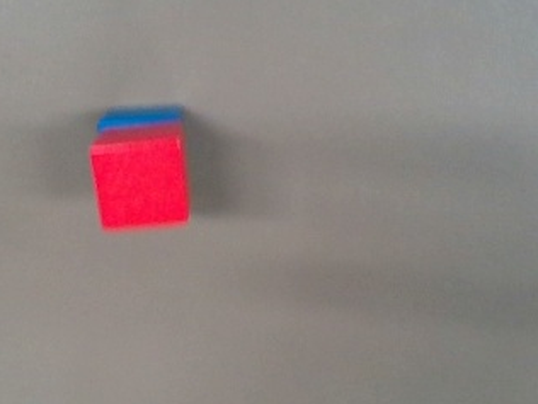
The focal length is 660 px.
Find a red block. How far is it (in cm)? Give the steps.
Position in the image: (138, 164)
Endpoints: (94, 181), (186, 172)
Size in pixels = √((186 - 94)² + (181 - 172)²) = 92 px
Real size ≈ 5.0 cm
Distance from the camera = focal length × real size / size in pixels = 660 × 5.0 / 92 = 35.9 cm
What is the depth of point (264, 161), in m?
0.450
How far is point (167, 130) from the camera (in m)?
0.370
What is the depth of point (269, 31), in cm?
42.0
